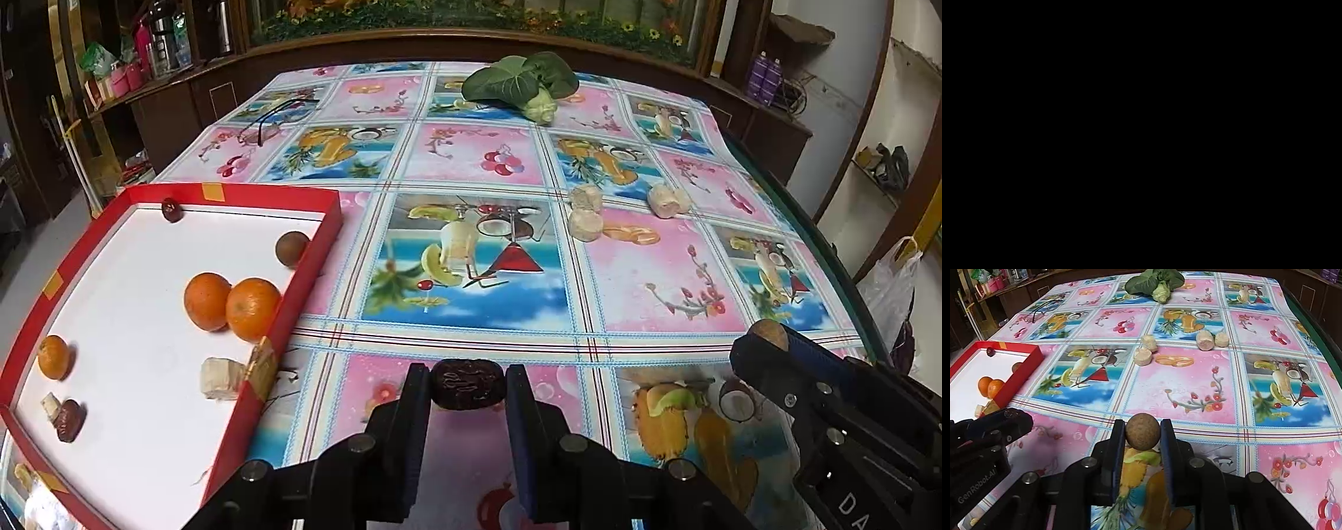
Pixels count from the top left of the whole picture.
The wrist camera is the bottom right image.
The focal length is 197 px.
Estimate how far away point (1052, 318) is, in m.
0.457
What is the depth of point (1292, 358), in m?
0.241
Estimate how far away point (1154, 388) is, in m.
0.236
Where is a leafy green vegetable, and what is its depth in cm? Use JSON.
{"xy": [1159, 283], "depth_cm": 40.6}
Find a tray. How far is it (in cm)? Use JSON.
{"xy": [1022, 370], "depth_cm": 27.0}
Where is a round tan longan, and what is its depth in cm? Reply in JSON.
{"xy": [1142, 431], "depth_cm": 10.8}
